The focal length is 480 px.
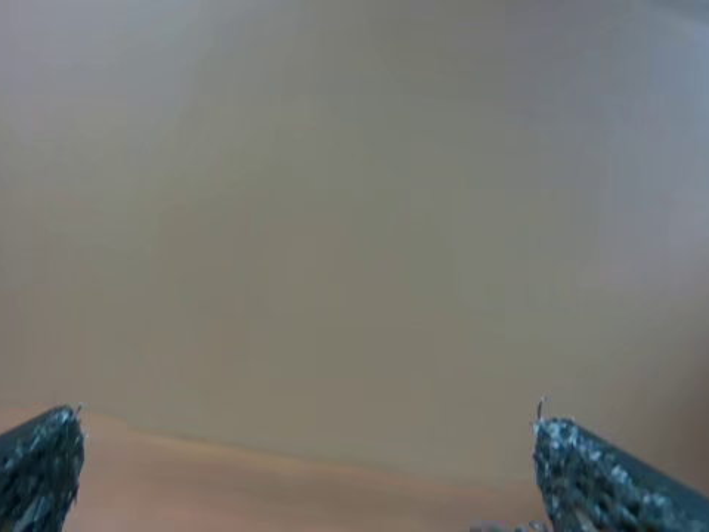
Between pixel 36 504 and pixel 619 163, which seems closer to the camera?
pixel 36 504

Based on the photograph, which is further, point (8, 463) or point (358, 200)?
point (358, 200)

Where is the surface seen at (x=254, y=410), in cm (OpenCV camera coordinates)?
(-13.5, 19.4, 63.6)

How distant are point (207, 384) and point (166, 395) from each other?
0.055m

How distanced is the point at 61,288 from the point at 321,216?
0.338 metres

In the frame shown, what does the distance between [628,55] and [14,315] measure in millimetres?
855

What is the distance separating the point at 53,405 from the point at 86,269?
18.3 centimetres

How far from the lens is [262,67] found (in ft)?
1.873

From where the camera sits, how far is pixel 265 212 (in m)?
0.603

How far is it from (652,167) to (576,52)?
0.629 feet

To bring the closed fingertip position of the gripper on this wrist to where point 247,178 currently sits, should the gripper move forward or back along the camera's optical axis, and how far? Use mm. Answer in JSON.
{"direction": "forward", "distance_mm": 496}

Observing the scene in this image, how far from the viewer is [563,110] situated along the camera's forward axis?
65.0cm

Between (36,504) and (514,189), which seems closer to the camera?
(36,504)

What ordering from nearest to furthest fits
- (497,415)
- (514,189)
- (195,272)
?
(195,272), (514,189), (497,415)

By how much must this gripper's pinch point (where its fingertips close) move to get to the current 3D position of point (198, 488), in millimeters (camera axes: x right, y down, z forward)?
(-168, 217, 432)

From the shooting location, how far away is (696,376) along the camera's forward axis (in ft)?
2.510

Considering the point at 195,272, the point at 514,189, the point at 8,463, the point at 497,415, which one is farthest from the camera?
the point at 497,415

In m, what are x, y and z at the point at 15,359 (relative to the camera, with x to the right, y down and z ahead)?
(-0.426, 0.118, 0.566)

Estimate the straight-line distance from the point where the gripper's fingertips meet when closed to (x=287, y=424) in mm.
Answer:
588

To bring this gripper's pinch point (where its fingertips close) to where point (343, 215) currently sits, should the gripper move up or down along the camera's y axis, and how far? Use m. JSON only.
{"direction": "up", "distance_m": 0.100}

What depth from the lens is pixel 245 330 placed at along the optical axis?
62.1 centimetres

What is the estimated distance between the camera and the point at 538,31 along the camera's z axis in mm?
627

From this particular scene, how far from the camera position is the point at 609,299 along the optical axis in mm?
712

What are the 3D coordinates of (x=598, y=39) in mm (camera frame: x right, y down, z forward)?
(315, -294, 643)

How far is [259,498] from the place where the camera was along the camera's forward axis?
0.540 meters

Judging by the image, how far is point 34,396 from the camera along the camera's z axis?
0.577 meters

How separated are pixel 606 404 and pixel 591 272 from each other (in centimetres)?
20.5
